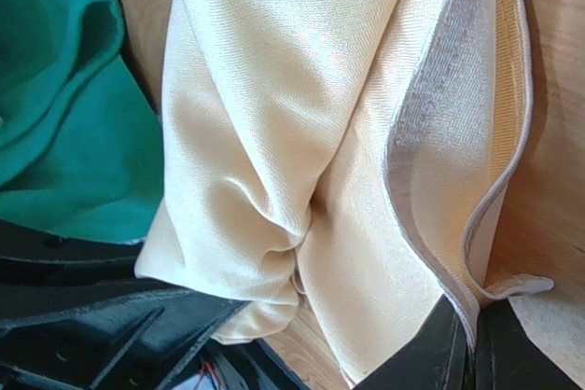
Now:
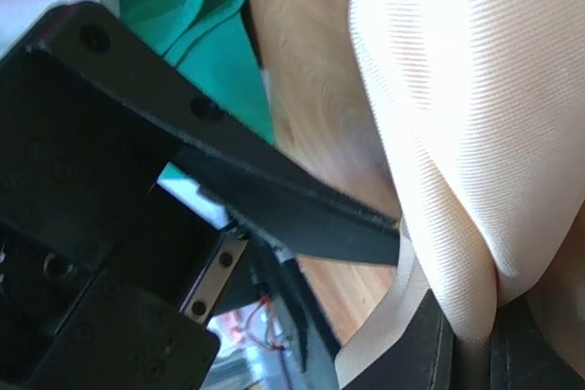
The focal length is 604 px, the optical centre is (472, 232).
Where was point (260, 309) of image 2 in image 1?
[203, 381]
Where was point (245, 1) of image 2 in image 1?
[124, 39]
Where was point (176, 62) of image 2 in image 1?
[61, 117]
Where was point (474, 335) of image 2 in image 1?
moved
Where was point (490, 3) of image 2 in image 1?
out of view
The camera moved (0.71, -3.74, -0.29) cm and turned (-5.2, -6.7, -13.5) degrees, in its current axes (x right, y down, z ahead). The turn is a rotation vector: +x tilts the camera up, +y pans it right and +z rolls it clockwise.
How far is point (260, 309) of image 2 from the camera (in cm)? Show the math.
Same point in image 1: (203, 381)
Lens distortion: small
Without the rotation = (203, 381) rotated by (5.2, 6.7, 13.5) degrees = (267, 264)
Disparity in y = 264 - 309 = -45 px
Pixels from centre = 264 - 232 = 32 px
Depth = (focal length · move down - pixels from centre · move ahead) / disparity = (604 · (-3.74) - 32 · (-0.29)) / (-45) = (-2258.96 - (-9.28)) / (-45) = -2249.68 / (-45) = 50.0 cm
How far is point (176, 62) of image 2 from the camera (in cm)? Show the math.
Same point in image 1: (61, 117)
Lens distortion: small
Without the rotation = (61, 117) rotated by (5.2, 6.7, 13.5) degrees = (189, -13)
Disparity in y = -13 - 62 = -75 px
Pixels from centre = -13 - 232 = -245 px
Depth = (focal length · move down - pixels from centre · move ahead) / disparity = (604 · (-3.74) - (-245) · (-0.29)) / (-75) = (-2258.96 - 71.05) / (-75) = -2330.01 / (-75) = 31.1 cm
